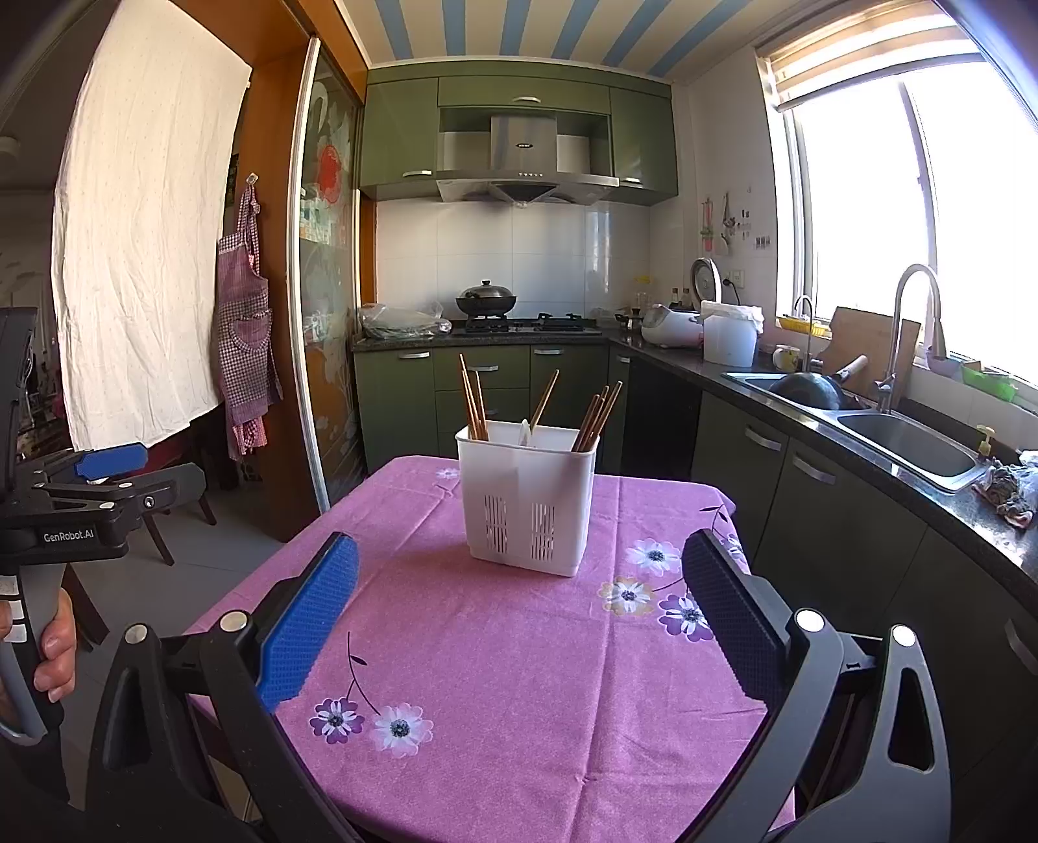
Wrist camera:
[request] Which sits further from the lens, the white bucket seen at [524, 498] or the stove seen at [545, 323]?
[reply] the stove
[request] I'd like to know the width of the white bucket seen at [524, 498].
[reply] 0.14 m
